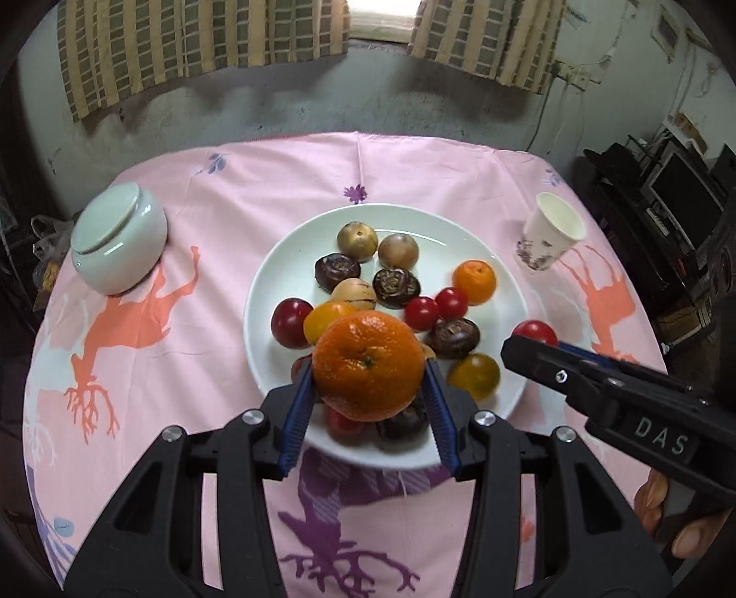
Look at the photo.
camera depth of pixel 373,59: 62.0 cm.
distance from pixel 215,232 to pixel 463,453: 32.0 cm.
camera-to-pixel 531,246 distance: 28.2 cm.
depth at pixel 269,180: 34.1 cm.
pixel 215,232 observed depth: 28.8 cm.
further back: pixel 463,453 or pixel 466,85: Pixel 466,85.
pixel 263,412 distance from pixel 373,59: 90.3 cm.
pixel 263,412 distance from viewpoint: 7.7 cm.
